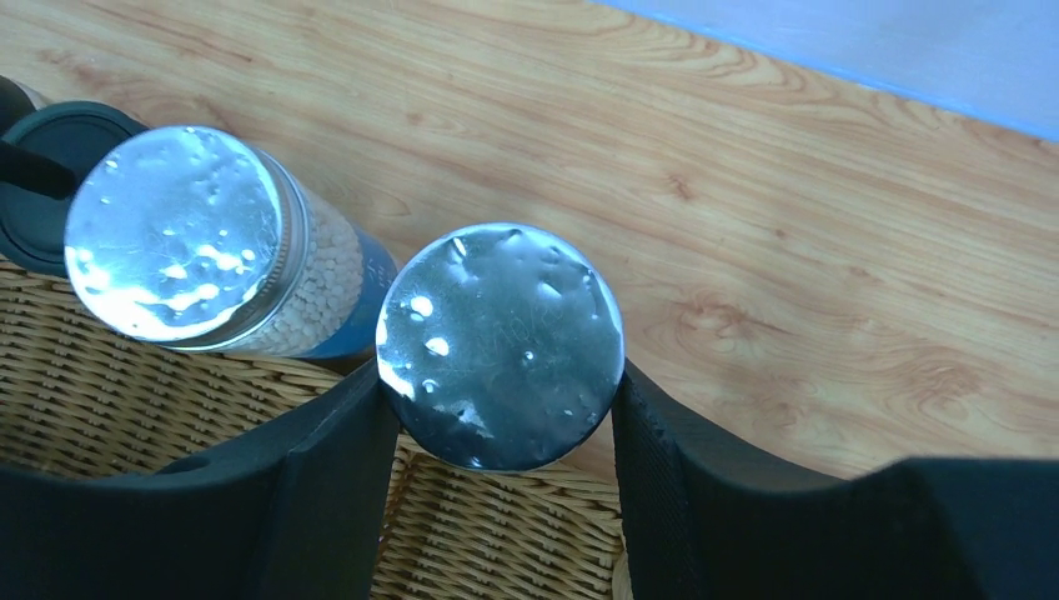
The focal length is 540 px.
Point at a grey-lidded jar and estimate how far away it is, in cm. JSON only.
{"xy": [222, 265], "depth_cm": 13.2}
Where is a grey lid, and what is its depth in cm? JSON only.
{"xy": [174, 221], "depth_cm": 13.3}
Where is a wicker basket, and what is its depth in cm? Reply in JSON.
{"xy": [115, 405], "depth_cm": 27.0}
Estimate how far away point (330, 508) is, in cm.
9.0
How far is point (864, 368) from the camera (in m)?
0.270
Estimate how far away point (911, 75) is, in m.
0.273
